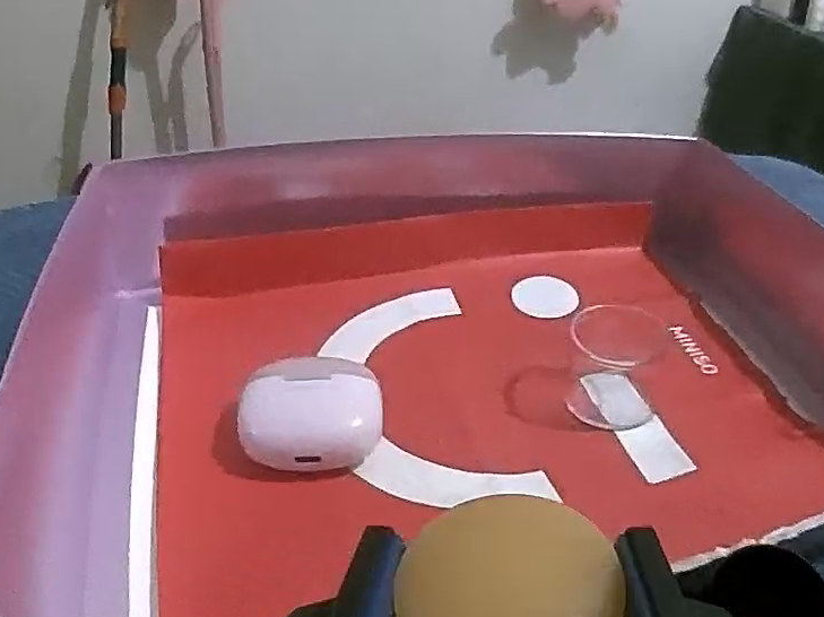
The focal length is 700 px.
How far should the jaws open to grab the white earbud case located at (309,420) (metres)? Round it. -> 0.05 m
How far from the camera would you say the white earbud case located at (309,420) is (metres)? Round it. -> 0.23 m
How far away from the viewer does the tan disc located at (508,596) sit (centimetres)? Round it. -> 11 cm
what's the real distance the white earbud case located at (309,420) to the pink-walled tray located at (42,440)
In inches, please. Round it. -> 4 in
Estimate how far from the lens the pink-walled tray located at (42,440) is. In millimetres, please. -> 179 mm
